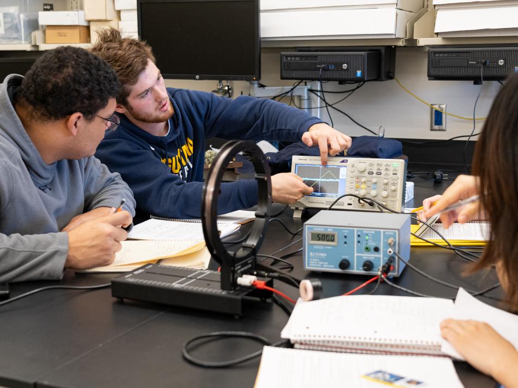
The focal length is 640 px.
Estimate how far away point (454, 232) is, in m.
1.694
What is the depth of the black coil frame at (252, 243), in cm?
117.0
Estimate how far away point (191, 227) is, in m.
1.772
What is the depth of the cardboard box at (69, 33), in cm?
326.0
